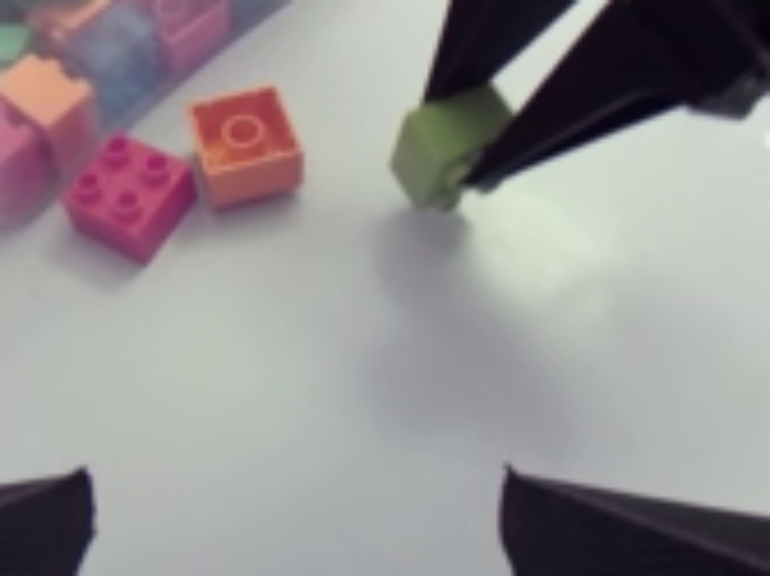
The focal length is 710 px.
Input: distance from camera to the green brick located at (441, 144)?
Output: Roughly 0.191 m.
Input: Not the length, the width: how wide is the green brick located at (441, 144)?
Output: Roughly 0.024 m.
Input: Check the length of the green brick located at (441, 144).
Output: Roughly 0.037 m.
